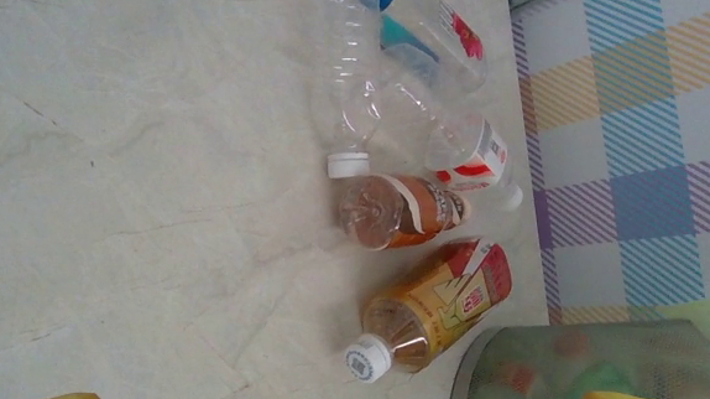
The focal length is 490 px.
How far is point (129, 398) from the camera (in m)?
0.263
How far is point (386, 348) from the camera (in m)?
0.346
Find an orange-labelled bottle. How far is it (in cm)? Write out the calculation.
Pixel: (433, 305)
Edge pixels: (402, 280), (453, 342)
Size in the image = sqrt((453 - 402)^2 + (342 - 280)^2) = 80 px
True size: about 6.2 cm
Distance from the camera = focal length * true size / size in the image = 490 * 6.2 / 80 = 38.0 cm
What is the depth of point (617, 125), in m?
0.655
